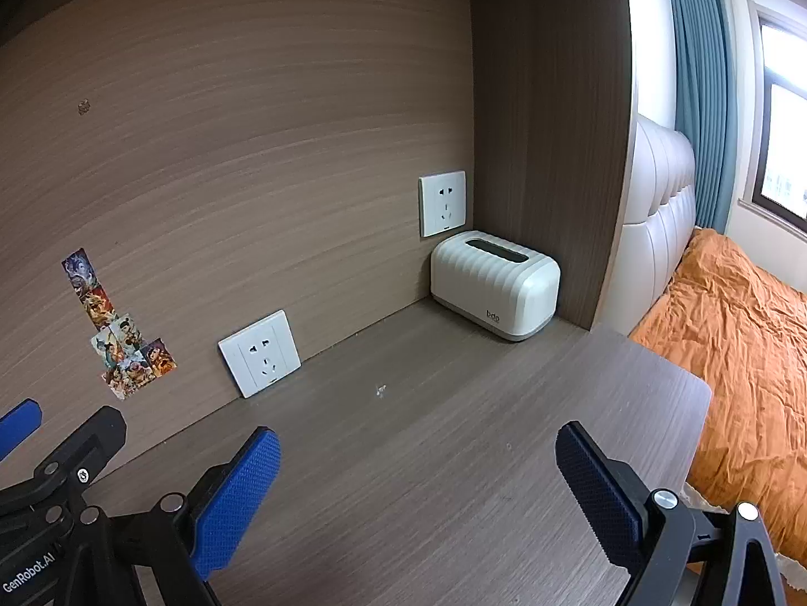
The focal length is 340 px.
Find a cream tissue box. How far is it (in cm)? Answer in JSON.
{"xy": [495, 284], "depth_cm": 40.8}
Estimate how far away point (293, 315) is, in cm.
38.4
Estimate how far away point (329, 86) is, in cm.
27.6
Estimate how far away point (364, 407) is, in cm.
36.6
